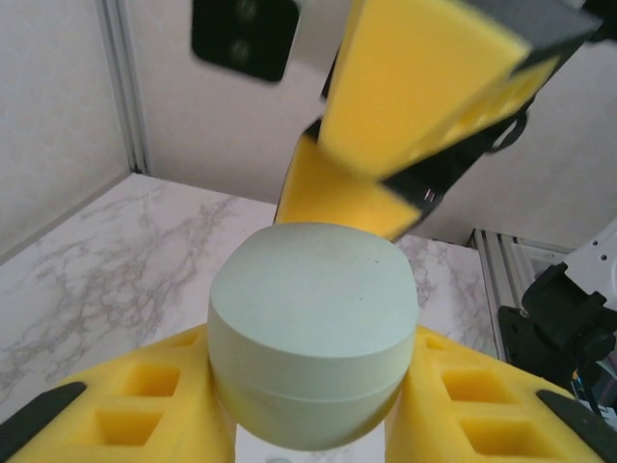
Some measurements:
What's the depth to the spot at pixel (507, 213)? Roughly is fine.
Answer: I'd estimate 70 centimeters.
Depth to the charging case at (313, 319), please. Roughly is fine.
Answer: 6 centimeters from the camera.
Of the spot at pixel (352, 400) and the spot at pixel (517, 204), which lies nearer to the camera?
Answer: The spot at pixel (352, 400) is nearer the lens.
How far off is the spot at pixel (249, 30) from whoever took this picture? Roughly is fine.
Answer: The camera is 15 centimeters from the spot at pixel (249, 30).
